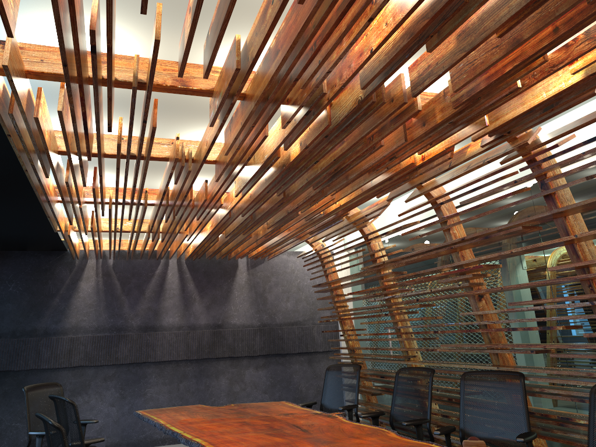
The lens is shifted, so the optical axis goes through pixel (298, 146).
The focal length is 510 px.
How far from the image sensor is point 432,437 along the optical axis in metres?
4.74

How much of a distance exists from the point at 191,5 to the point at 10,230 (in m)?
5.61

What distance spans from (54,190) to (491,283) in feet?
16.5

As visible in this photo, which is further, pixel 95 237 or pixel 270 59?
pixel 95 237

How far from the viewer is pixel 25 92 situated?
299 centimetres

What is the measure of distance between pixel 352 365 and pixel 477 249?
2.12m

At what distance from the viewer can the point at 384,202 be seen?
5659 mm

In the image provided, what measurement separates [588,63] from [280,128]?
1992mm

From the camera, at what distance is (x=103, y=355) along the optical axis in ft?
26.5

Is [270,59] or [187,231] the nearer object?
[270,59]

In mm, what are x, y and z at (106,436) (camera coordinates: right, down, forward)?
(-2896, 4391, 7732)

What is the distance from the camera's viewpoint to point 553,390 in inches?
158

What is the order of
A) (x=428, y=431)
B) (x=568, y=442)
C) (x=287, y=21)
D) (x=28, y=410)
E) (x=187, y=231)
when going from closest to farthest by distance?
(x=287, y=21) → (x=568, y=442) → (x=428, y=431) → (x=28, y=410) → (x=187, y=231)

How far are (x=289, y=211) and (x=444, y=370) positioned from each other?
2.33 meters

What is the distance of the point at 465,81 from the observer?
9.63 ft

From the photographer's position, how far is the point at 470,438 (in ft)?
8.71

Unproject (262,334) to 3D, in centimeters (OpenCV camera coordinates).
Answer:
(-62, 329, 896)

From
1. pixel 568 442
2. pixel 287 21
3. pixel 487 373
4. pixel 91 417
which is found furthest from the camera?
pixel 91 417

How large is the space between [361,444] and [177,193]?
2.65m

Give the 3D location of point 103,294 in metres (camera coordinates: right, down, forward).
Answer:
(-3.20, 2.43, 8.38)

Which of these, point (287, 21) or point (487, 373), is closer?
point (287, 21)

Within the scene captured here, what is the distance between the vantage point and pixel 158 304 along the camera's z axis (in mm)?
8605

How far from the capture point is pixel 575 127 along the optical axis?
3.38 meters
